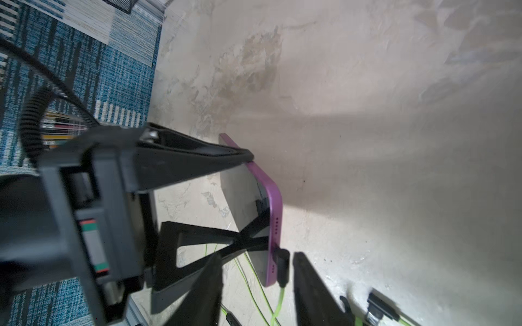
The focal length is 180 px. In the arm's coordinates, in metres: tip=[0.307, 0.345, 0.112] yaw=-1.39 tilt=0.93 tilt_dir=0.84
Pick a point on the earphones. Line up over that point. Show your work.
Earphones: at (283, 272)
Spot straight below the gripper: (275, 259)
Error right in the image ≈ 0.002 m
Error up in the image ≈ -0.006 m
Image right, in the arm's axes = (cos(yaw), sin(yaw)) = (cos(-1.39), sin(-1.39)) = (0.180, -0.984)
Image up, in the arm's axes = (-sin(yaw), cos(yaw)) = (0.984, 0.180)
Move = error right * image right + error up * image up = 0.002 * (0.180, -0.984) + (-0.006) * (0.984, 0.180) = (-0.006, -0.003) m
Goal = tip + move = (0.307, 0.345) + (-0.006, -0.003) = (0.301, 0.342) m
Distance to move = sqrt((-0.006)^2 + (-0.003)^2) = 0.007 m
Lined up before moving (within 0.02 m)? 0.007 < 0.02, so yes
